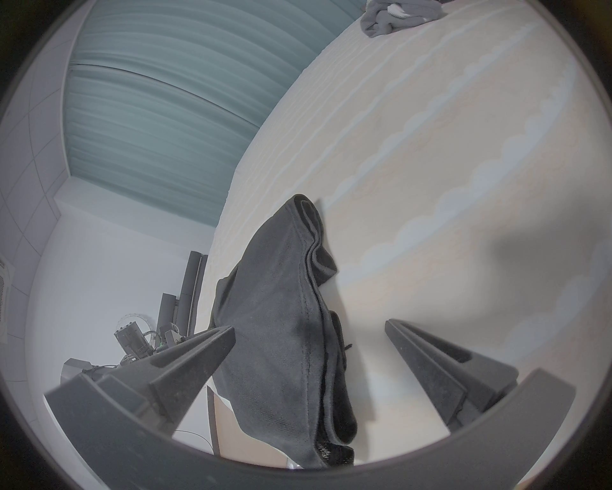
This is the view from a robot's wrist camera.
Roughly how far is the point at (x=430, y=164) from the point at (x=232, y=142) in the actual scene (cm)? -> 168
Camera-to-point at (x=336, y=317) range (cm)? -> 11
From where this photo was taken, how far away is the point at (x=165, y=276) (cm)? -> 180
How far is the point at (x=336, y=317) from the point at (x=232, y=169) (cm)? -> 181
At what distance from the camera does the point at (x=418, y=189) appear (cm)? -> 9
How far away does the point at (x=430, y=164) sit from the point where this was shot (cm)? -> 8
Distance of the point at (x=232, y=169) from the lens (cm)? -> 152
